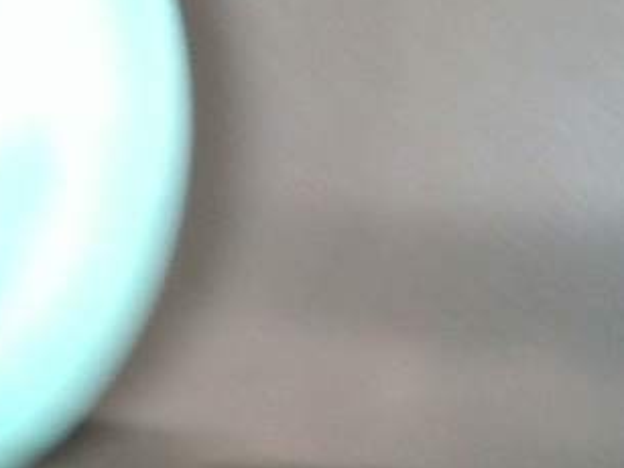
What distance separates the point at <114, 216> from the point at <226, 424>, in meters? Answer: ~0.063 meters
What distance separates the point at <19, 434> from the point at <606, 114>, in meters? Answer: ~0.158 meters
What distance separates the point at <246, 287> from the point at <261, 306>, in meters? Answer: ~0.006 meters
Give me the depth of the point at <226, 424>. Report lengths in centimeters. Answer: ~19.7 centimeters
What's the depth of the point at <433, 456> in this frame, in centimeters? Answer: ~20.1 centimeters
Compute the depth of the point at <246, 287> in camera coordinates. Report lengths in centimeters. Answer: ~19.4 centimeters
